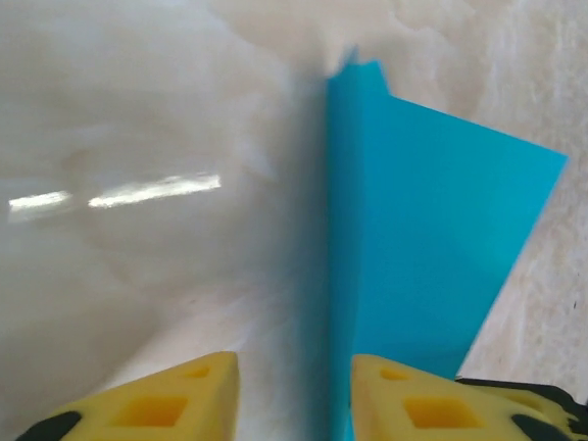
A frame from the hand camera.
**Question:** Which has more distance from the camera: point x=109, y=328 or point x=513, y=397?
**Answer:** point x=513, y=397

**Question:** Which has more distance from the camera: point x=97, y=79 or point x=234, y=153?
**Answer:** point x=234, y=153

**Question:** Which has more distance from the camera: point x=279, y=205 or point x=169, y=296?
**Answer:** point x=279, y=205

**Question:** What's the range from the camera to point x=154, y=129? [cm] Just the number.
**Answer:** 9.7

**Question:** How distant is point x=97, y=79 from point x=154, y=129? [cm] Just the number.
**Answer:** 1.6

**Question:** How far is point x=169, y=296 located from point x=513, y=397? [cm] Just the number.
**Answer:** 10.5

